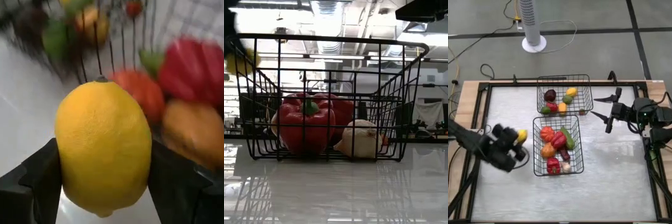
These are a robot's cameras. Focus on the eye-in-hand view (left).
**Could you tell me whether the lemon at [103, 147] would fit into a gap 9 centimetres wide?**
yes

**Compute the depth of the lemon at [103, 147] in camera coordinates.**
8.1 centimetres

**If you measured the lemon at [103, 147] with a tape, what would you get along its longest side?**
6.0 centimetres

